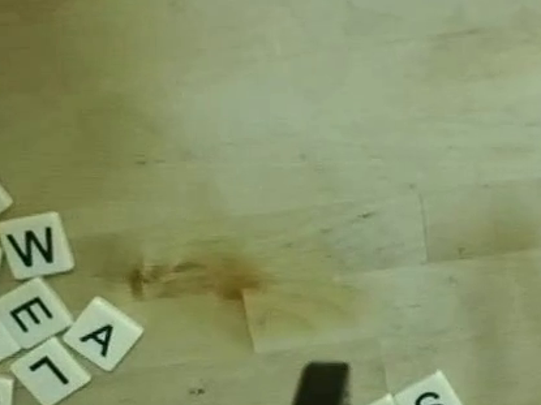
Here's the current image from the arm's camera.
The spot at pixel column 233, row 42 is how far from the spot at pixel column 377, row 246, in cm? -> roughly 7.6 centimeters
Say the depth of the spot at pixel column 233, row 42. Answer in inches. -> roughly 11.5 inches
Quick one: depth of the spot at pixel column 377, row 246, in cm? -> roughly 30.4 centimeters
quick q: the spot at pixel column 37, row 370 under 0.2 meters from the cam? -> no
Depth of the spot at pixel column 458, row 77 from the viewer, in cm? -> roughly 28.9 centimeters
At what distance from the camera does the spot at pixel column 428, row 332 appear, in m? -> roughly 0.309 meters
